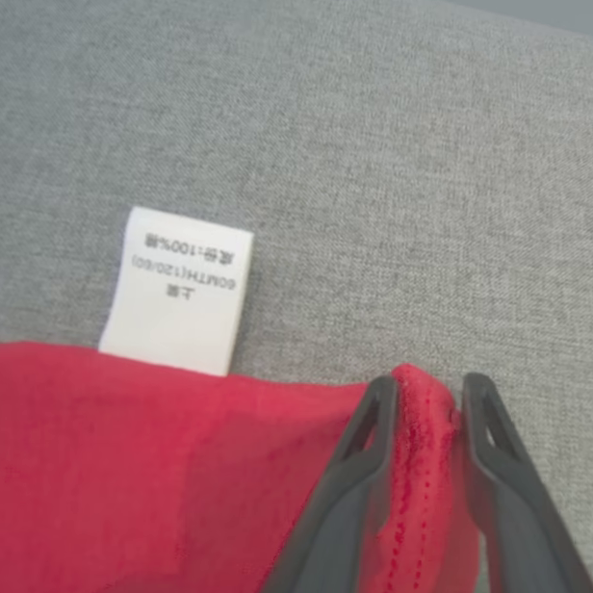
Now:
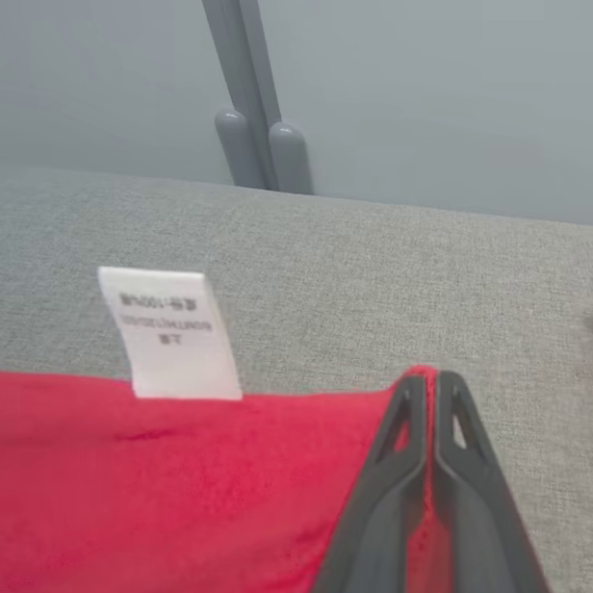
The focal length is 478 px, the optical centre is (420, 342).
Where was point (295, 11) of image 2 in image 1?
out of view
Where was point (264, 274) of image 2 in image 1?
[175, 72]
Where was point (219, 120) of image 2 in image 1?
out of view
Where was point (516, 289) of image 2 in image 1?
[573, 131]
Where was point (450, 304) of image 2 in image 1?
[477, 147]
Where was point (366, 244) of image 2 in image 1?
[344, 36]
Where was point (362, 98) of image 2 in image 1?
out of view
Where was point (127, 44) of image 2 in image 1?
out of view
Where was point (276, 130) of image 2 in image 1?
out of view
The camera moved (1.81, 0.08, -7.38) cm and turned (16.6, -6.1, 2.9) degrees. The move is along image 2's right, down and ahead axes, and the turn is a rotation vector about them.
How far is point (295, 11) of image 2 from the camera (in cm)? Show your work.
Same point in image 1: out of view, so can't triangulate
Depth ≈ 42.2 cm
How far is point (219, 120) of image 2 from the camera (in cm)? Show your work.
Same point in image 1: out of view, so can't triangulate
Depth ≈ 53.2 cm
